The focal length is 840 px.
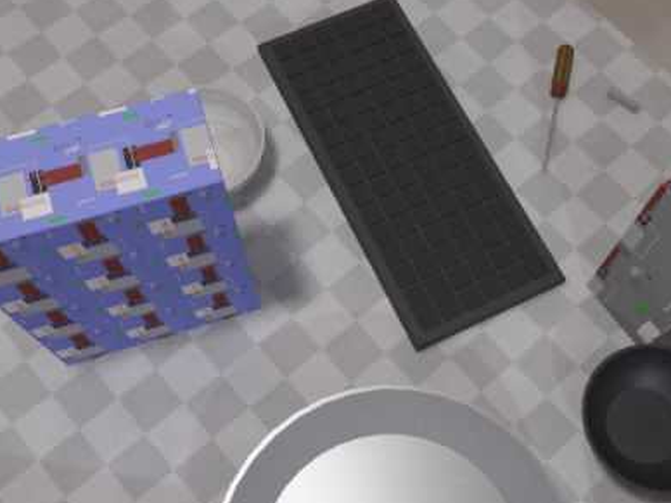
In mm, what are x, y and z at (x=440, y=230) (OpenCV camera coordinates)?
(82, -16, 658)

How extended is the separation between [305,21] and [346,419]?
0.364 m

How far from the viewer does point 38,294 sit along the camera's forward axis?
51.6cm

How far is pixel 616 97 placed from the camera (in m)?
0.715

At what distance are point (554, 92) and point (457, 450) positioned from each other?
31.6cm

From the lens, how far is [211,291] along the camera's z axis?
0.592 metres

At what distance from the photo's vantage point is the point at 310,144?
69.5cm

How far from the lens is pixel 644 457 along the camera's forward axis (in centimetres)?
59.9

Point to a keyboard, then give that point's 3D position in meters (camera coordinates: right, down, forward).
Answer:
(408, 171), at (0.060, -0.064, 0.678)

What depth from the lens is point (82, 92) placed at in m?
0.732

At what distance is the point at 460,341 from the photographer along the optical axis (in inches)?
25.19

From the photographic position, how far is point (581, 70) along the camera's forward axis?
0.734 metres

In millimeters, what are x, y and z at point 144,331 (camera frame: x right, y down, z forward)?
(-139, 58, 621)
